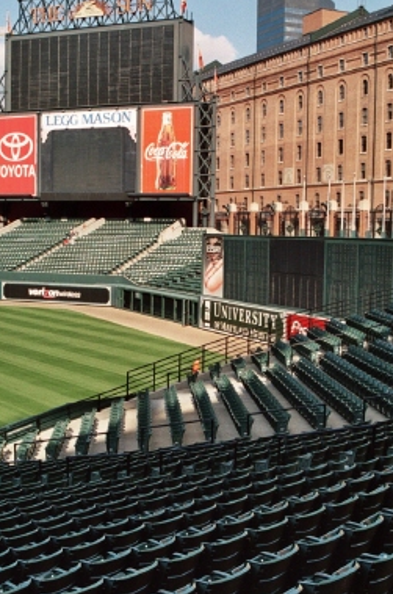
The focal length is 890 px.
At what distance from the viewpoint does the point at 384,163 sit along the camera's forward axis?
7276 centimetres

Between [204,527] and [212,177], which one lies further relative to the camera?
[212,177]

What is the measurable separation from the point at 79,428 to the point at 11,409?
4.70 meters

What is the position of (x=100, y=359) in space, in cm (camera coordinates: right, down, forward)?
(-419, 275, 3903)

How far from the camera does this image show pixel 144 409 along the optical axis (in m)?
25.2

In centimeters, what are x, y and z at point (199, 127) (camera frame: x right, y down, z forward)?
(22, -1248, 6648)

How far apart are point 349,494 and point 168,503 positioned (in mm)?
2656

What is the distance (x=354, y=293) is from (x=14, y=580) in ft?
97.5

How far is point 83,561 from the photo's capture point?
777cm

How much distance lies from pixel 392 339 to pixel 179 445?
9.44 metres

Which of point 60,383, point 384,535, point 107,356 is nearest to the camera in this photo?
point 384,535

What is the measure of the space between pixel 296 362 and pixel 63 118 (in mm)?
46051

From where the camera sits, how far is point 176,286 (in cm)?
5417

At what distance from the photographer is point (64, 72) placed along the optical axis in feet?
233

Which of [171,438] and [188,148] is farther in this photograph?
[188,148]

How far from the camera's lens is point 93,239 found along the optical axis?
226 feet

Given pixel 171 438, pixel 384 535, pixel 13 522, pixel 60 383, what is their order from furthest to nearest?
pixel 60 383 > pixel 171 438 > pixel 13 522 > pixel 384 535

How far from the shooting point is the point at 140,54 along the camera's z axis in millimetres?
68429

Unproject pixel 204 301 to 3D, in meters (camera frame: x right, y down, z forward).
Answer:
(0.43, 0.26, 49.09)

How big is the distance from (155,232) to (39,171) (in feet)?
36.5

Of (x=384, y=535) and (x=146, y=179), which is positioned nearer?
(x=384, y=535)

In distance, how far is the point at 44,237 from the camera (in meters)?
70.9

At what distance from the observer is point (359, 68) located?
250 ft
